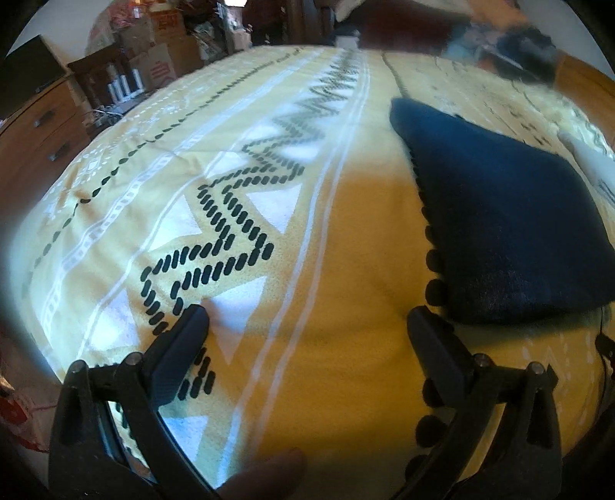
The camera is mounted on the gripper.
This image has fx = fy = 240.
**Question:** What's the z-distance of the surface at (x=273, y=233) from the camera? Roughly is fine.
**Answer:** The depth is 0.12m.

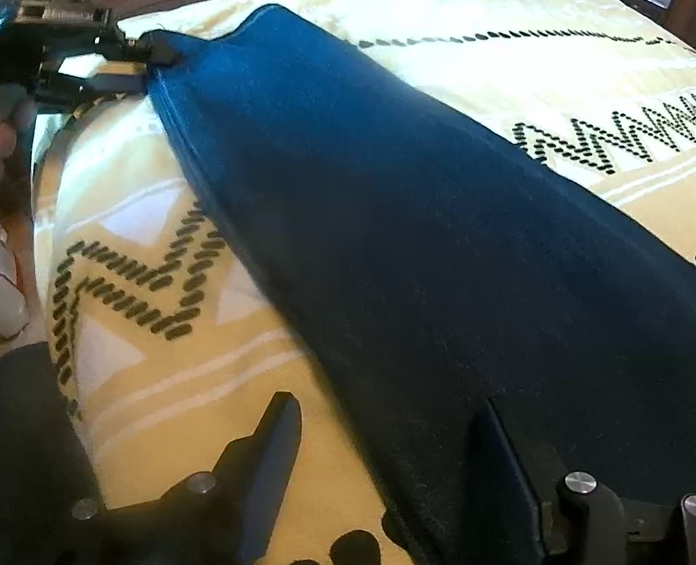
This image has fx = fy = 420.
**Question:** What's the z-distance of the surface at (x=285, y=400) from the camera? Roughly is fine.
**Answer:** The depth is 0.11m.

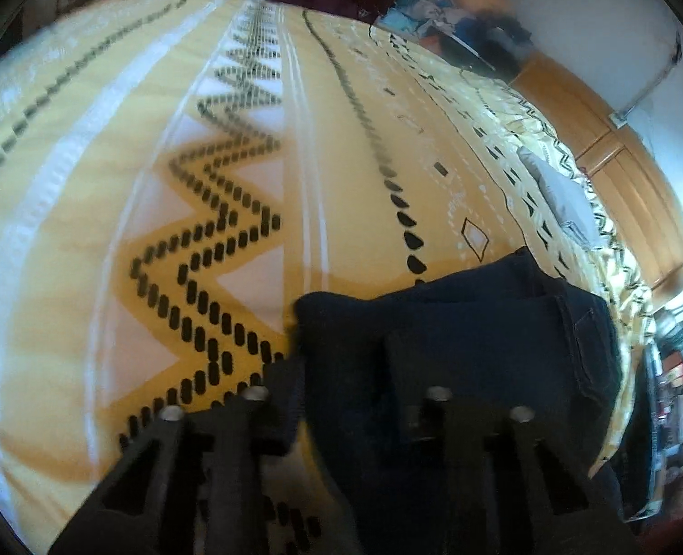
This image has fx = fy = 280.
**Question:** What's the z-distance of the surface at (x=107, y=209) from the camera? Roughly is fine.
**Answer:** The depth is 0.09m.

